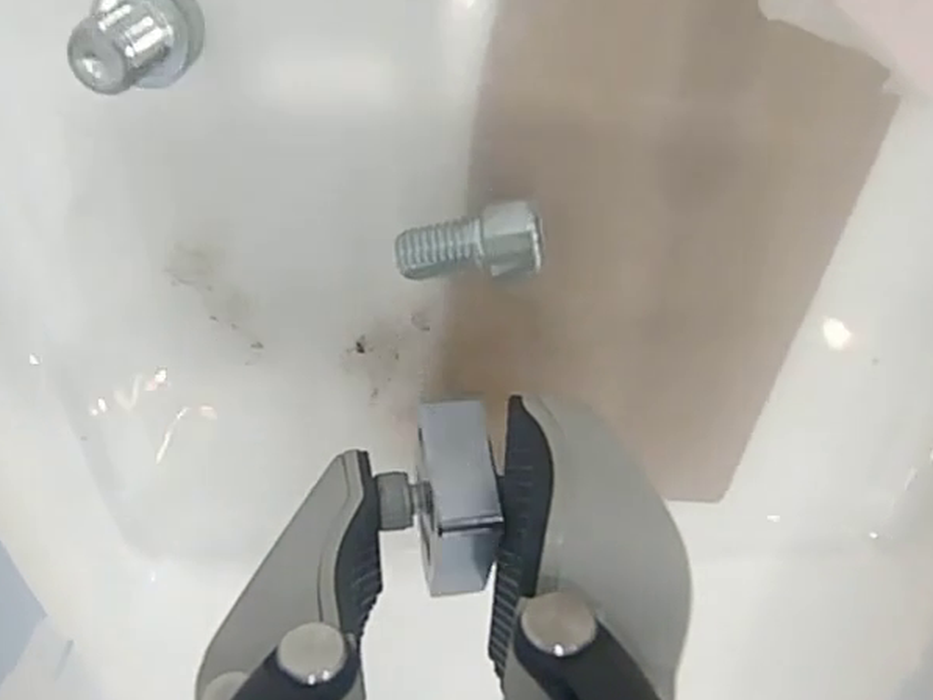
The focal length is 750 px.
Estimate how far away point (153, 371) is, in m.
0.130
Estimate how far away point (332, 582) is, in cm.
10.0
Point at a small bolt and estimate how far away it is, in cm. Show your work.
Position in the image: (499, 241)
Opposite edges: (396, 241), (541, 241)
Size in the image = 541 - 396 = 145 px
Physical size ≈ 2.2 cm
Depth = focal length × physical size / size in the image = 750 × 2.2 / 145 = 11.4 cm
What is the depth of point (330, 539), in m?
0.107
